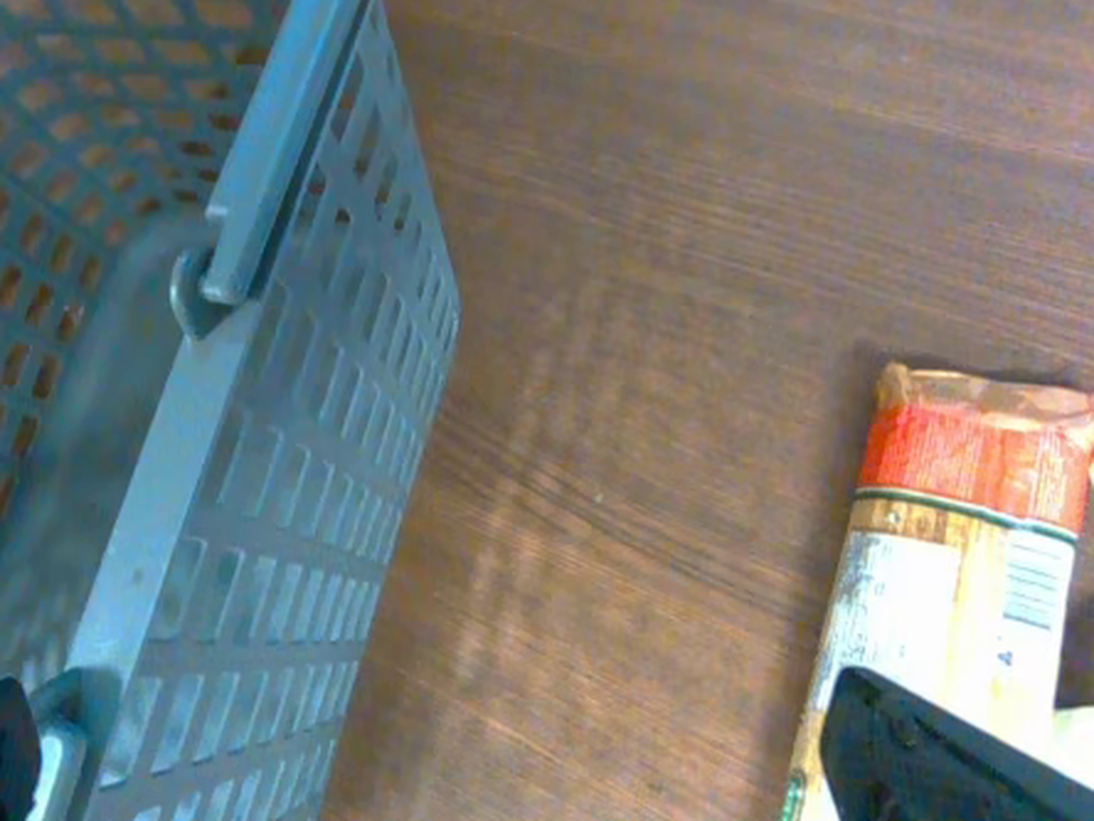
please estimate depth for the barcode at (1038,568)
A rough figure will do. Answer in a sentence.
From where the picture was taken, the barcode at (1038,568) is about 0.33 meters away.
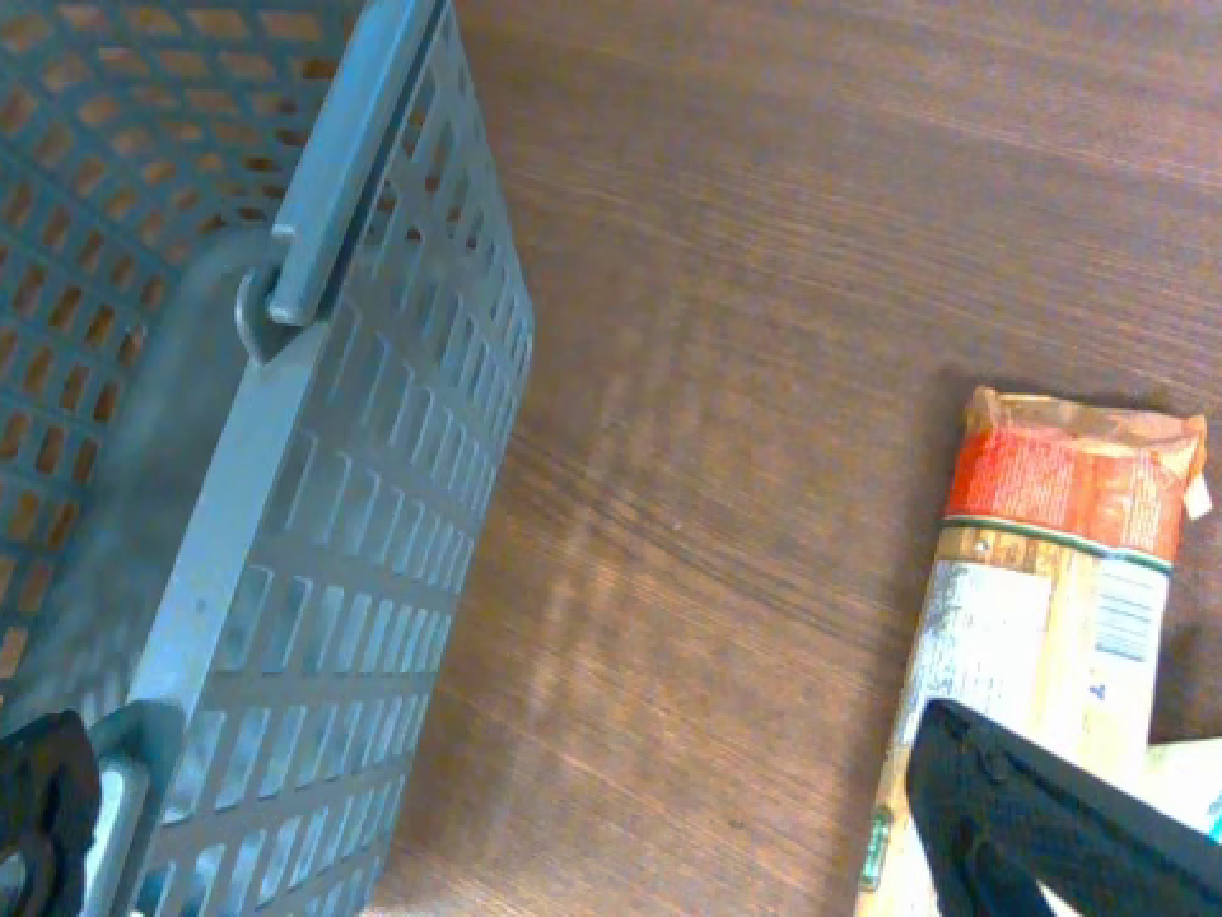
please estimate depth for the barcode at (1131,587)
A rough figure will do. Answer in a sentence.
From where the picture was taken, the barcode at (1131,587) is about 0.33 meters away.
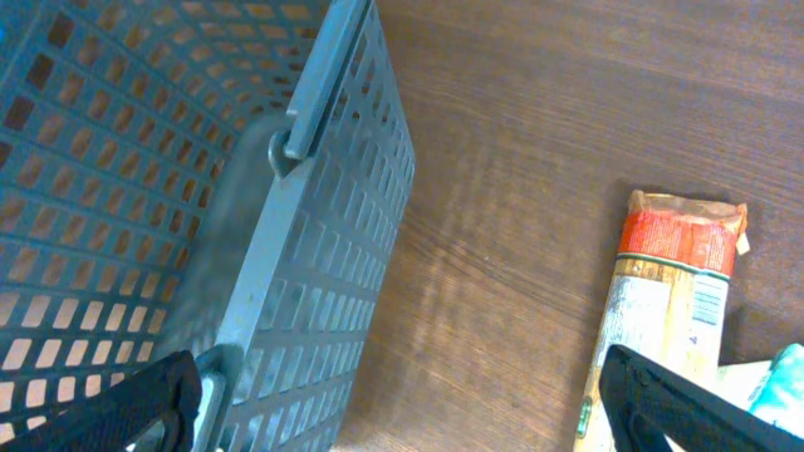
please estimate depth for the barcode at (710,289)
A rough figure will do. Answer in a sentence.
From where the picture was taken, the barcode at (710,289) is about 0.33 meters away.
